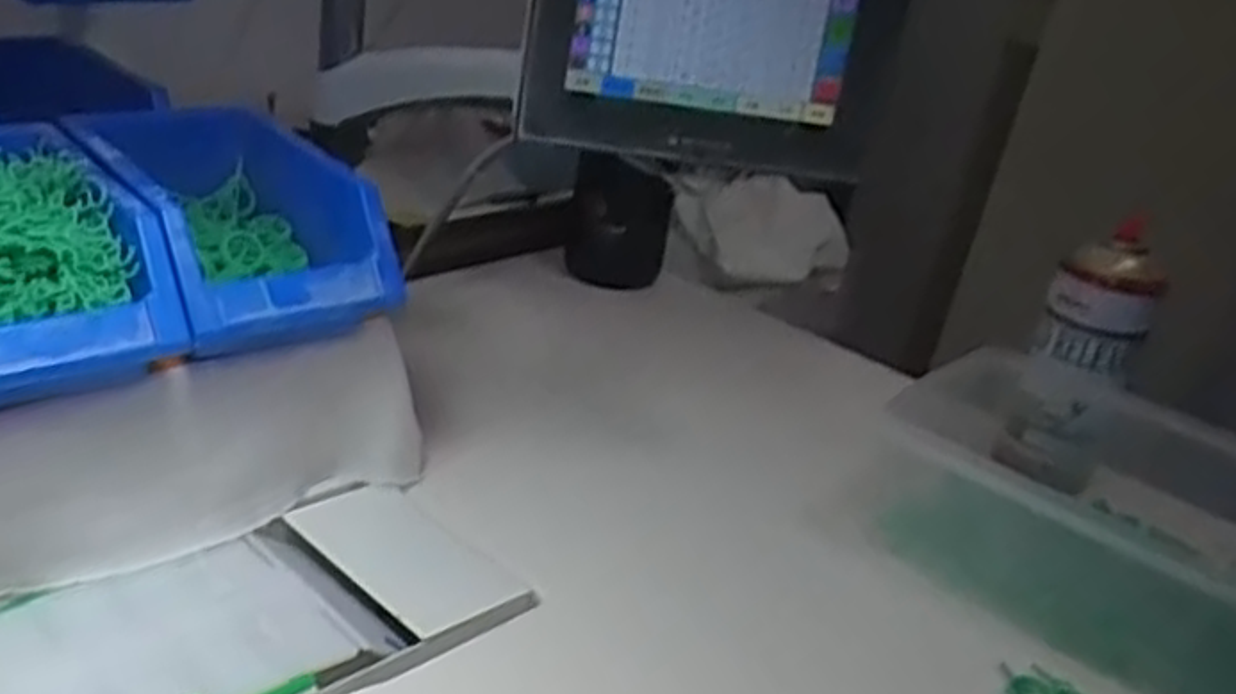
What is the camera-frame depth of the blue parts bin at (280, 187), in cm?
64.0
